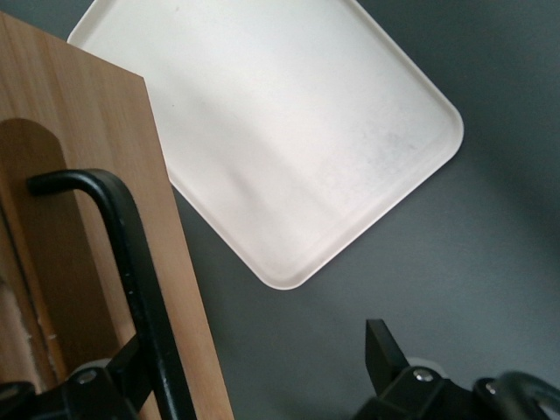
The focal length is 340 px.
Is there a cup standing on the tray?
No, the tray is empty.
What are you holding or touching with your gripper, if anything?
I don't seem to be gripping anything, though one jaw is close to the curved black bar and I can't tell if they touch.
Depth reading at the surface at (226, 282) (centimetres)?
40.7
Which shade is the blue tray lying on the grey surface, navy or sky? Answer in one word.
White
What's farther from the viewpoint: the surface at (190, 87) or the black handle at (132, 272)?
surface at (190, 87)
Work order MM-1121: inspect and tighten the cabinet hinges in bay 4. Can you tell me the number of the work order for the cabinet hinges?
The work order number is MM-1121.
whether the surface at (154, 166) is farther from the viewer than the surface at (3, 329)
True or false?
true
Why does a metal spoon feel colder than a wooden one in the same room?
Metal conducts heat away from your hand faster than wood does.
